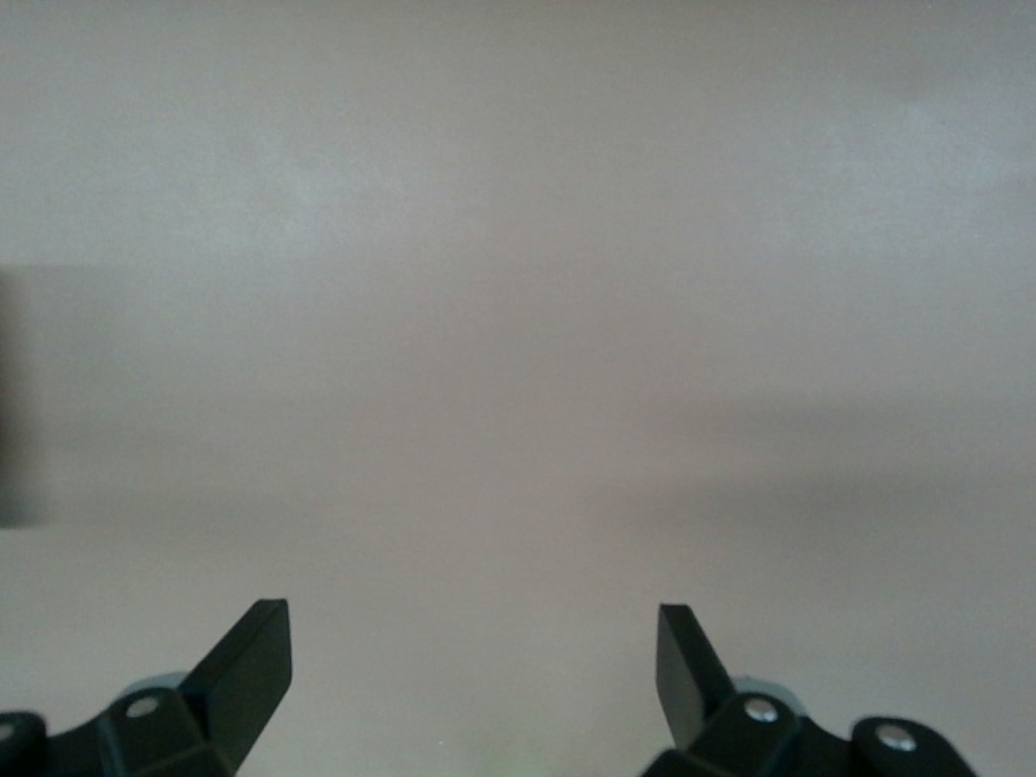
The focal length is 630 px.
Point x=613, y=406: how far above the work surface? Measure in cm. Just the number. 0.0
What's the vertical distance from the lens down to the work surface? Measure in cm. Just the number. 56.9
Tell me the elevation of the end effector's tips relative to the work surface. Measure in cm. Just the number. 42.0
